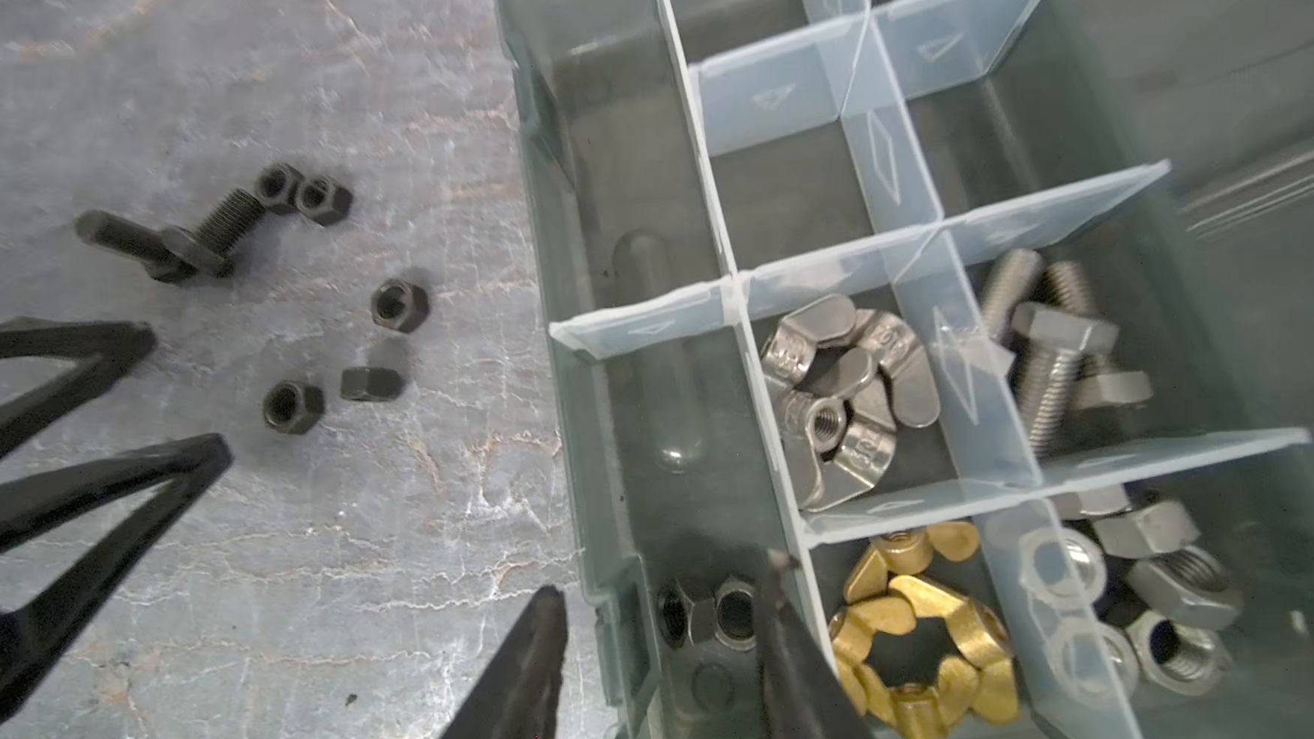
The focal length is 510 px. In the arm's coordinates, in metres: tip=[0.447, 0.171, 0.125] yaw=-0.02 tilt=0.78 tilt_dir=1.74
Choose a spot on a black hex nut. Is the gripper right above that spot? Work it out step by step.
Black hex nut: pixel (368, 383)
Going straight down, the gripper lands at: (697, 552)
Error right in the picture ≈ -0.132 m
Error up in the picture ≈ 0.062 m
Picture right, in the arm's axes = (cos(yaw), sin(yaw)) = (cos(-0.02), sin(-0.02)) = (1.000, -0.020)
Picture up, in the arm's axes = (-sin(yaw), cos(yaw)) = (0.020, 1.000)
Move = error right · picture right + error up · picture up = -0.132 · (1.000, -0.020) + 0.062 · (0.020, 1.000) = (-0.131, 0.065) m
Goal = tip + move = (0.447, 0.171) + (-0.131, 0.065) = (0.316, 0.236) m
Length of the move = √((-0.131)² + 0.065²) = 0.146 m
Lined up (within 0.02 m)? 0.146 ≥ 0.02, so no
